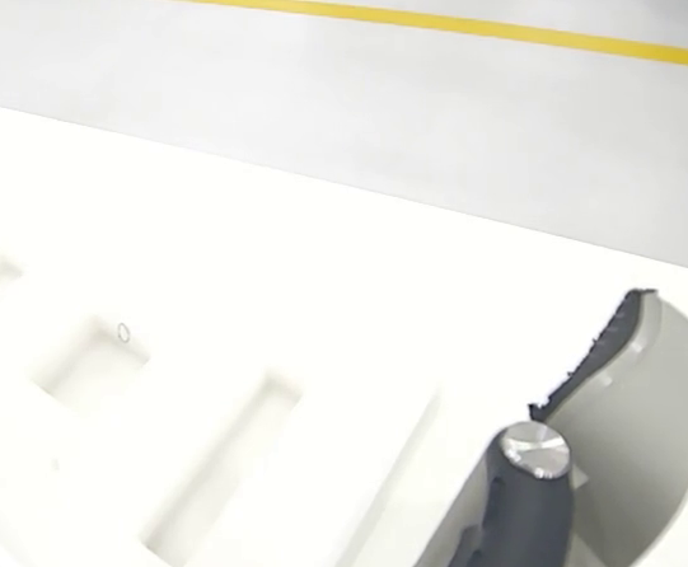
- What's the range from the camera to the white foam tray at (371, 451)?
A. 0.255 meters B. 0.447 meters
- A
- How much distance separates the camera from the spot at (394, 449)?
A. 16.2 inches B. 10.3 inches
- B
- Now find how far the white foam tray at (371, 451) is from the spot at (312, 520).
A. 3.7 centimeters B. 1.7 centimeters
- A
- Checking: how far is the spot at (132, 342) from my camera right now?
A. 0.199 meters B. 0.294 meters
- B
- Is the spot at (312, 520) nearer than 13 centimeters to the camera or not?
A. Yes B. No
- B
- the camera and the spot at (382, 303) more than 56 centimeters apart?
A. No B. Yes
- A
